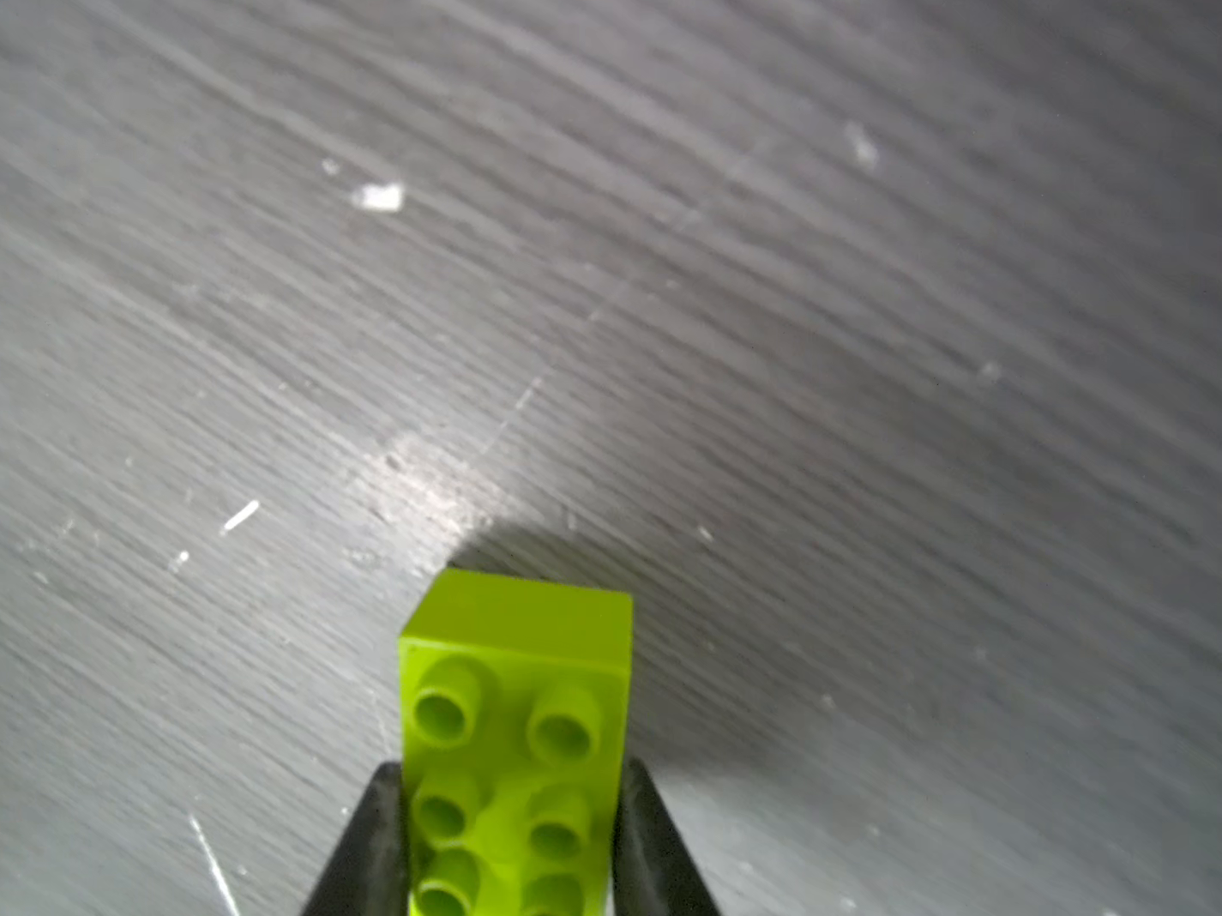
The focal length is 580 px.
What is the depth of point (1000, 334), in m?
0.069
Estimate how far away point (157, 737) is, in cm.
12.1
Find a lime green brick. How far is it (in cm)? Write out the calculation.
Position in the image: (515, 653)
Endpoints: (403, 770), (619, 776)
Apparent span = sqrt((619 - 403)**2 + (776 - 770)**2) = 216 px
Actual span ~ 2.9 cm
Depth = focal length * actual span / apparent span = 580 * 2.9 / 216 = 7.8 cm
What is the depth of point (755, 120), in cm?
6.8
